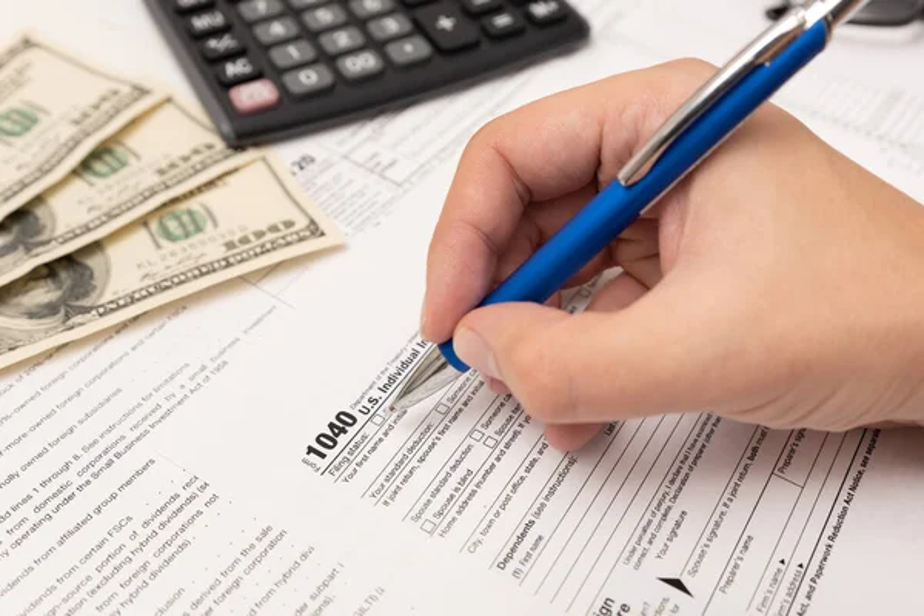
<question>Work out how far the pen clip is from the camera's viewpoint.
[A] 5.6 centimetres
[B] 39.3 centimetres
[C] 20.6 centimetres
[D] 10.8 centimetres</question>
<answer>[C] 20.6 centimetres</answer>
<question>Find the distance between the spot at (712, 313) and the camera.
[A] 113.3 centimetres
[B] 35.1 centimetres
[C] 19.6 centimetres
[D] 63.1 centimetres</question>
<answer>[C] 19.6 centimetres</answer>
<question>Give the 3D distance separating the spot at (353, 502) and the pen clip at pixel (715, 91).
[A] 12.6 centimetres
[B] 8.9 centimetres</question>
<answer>[B] 8.9 centimetres</answer>
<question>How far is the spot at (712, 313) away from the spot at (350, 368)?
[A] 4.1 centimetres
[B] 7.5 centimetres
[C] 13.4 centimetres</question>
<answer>[B] 7.5 centimetres</answer>
